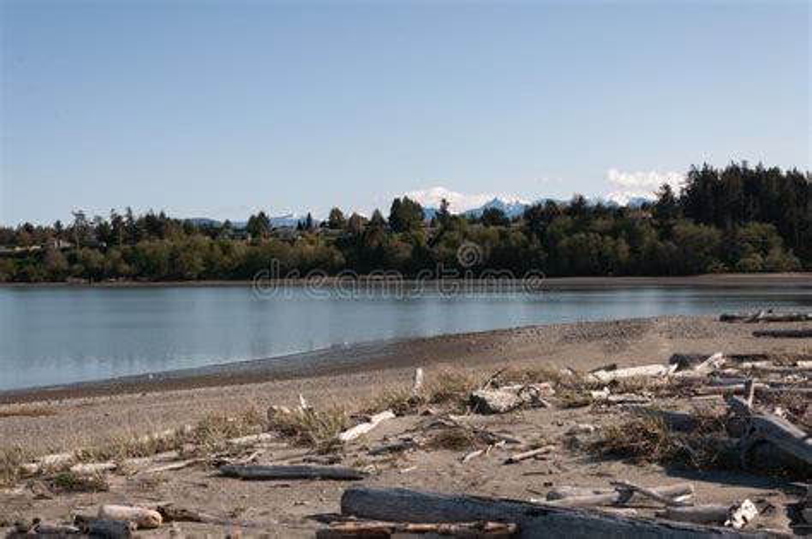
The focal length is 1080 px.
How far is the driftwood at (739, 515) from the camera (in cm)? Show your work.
Edge pixels: (725, 526), (754, 502)
Real size ≈ 26.7 cm
Size in pixels = √((754 - 725)² + (526 - 502)²) = 38 px
Depth = focal length · real size / size in pixels = 1080 · 26.7 / 38 = 758.8 cm
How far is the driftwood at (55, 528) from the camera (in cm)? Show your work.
Edge pixels: (35, 528), (81, 531)
Real size ≈ 35.9 cm
Size in pixels = √((81 - 35)² + (531 - 528)²) = 46 px
Depth = focal length · real size / size in pixels = 1080 · 35.9 / 46 = 842.9 cm
